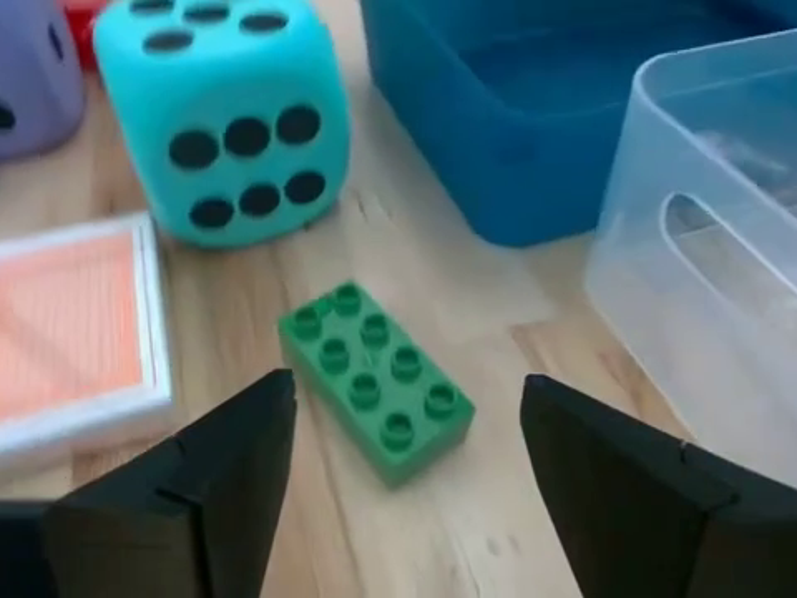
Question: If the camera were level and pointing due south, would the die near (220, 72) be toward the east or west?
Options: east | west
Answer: east

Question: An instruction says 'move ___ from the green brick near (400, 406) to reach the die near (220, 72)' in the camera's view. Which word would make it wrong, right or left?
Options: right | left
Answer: right

